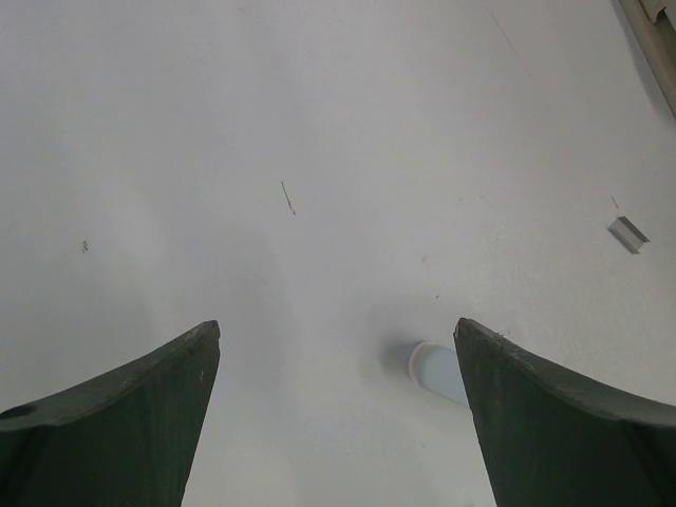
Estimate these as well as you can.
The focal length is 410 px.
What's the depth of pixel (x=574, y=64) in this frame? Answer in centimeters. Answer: 30.6 centimeters
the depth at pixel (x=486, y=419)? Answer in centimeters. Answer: 11.3 centimeters
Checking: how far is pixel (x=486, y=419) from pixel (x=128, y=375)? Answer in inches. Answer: 3.6 inches
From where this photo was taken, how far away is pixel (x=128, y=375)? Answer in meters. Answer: 0.088 meters
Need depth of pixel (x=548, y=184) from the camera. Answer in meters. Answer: 0.295 meters
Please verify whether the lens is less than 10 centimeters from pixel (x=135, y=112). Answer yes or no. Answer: no
